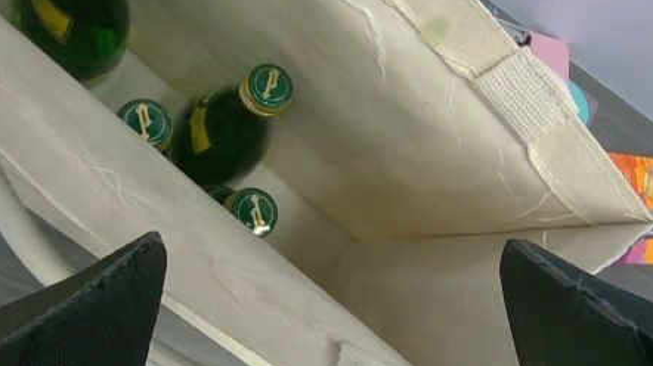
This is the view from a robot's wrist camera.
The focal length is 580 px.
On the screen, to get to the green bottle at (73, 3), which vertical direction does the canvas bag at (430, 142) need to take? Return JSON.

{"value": "up"}

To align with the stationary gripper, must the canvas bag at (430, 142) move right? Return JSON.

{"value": false}

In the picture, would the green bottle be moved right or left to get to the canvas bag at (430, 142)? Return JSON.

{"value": "right"}

